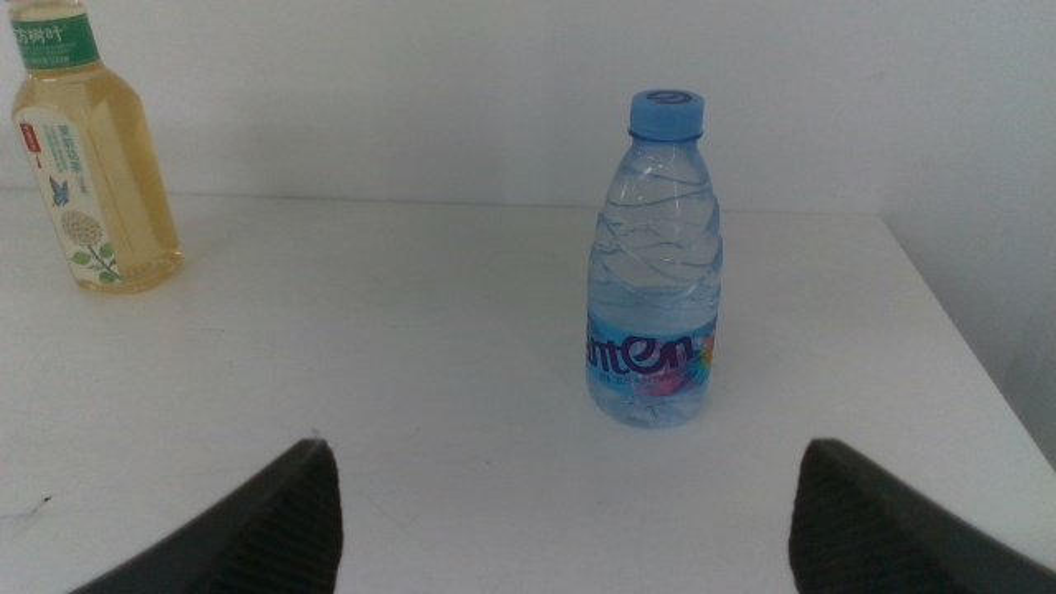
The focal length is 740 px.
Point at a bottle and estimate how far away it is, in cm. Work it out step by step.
Location: (654, 271)
Edge pixels: (646, 426), (664, 90)
Span in the image = √((664 - 646)² + (426 - 90)²) = 336 px
Physical span ≈ 16.4 cm
Depth = focal length × physical span / span in the image = 740 × 16.4 / 336 = 36.1 cm
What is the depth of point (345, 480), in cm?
35.1
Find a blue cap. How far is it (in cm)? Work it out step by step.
Location: (665, 108)
Edge pixels: (631, 115), (702, 115)
Span in the image = 702 - 631 = 71 px
Physical span ≈ 3.0 cm
Depth = focal length × physical span / span in the image = 740 × 3.0 / 71 = 31.3 cm
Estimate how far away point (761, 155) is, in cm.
59.4
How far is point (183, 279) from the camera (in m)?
0.530
